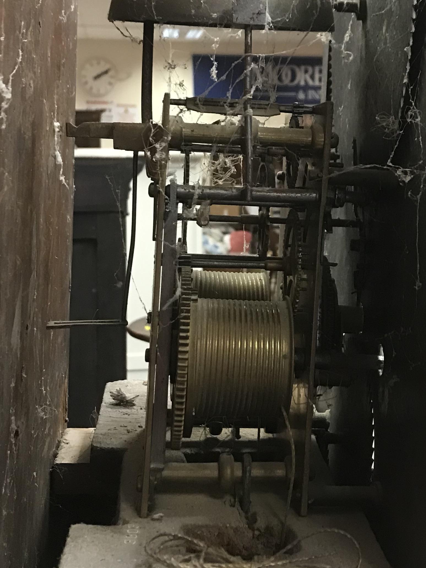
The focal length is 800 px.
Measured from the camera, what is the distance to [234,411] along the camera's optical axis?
1179 mm

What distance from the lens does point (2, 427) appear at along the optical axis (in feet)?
3.40

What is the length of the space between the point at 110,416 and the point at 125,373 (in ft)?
3.40

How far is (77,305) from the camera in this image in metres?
2.59

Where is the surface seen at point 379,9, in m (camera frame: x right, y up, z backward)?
(0.27, 0.44, -1.25)

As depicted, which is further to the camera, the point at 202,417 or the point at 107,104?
the point at 107,104

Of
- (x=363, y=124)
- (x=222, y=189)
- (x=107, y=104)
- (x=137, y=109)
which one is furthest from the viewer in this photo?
(x=107, y=104)

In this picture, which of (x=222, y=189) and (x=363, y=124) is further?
(x=363, y=124)

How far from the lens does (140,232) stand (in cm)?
364

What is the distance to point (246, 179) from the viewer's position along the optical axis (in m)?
1.09

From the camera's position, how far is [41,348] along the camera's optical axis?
1.34 m

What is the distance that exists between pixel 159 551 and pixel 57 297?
595 mm

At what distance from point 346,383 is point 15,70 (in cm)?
65

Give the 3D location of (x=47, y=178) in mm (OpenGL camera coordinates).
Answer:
(-262, 169, -1295)

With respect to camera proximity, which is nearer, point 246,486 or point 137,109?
point 246,486

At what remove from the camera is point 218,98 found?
4.06 ft

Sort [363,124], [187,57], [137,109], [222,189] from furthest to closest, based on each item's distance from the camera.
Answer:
[137,109]
[187,57]
[363,124]
[222,189]

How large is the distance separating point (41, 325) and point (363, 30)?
74 cm

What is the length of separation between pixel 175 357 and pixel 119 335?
1419 millimetres

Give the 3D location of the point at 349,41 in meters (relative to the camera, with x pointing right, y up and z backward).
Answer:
(0.26, 0.46, -1.48)

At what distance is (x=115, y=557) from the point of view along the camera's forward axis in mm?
1058

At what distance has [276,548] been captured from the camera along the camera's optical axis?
1.11 metres

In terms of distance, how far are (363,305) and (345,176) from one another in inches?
10.7
